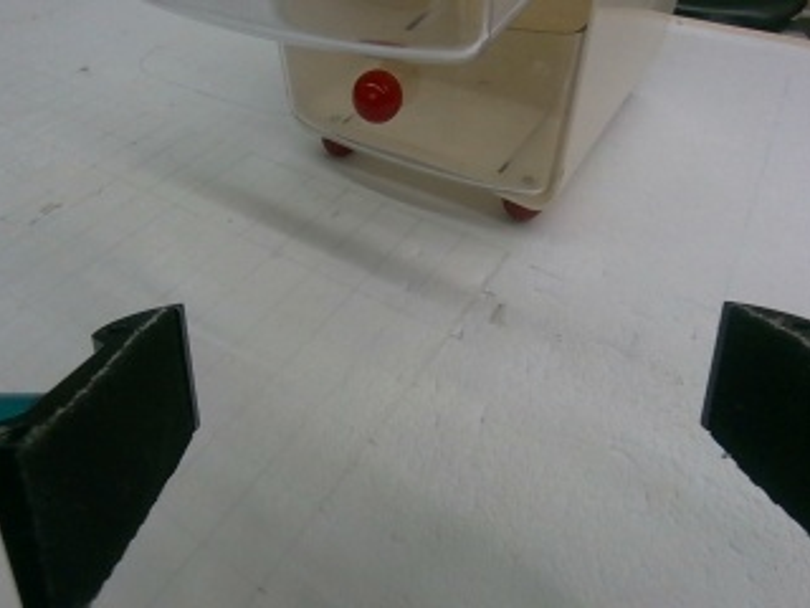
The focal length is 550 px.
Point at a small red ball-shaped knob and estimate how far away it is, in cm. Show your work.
Pixel: (375, 89)
Edge pixels: (359, 78), (393, 112)
Size in pixels = √((393 − 359)² + (112 − 78)²) = 48 px
Physical size ≈ 1.6 cm
Depth = focal length × physical size ÷ size in pixels = 550 × 1.6 ÷ 48 = 18.3 cm
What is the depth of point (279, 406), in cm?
16.9
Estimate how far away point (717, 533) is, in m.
0.139
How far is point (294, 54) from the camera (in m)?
0.221
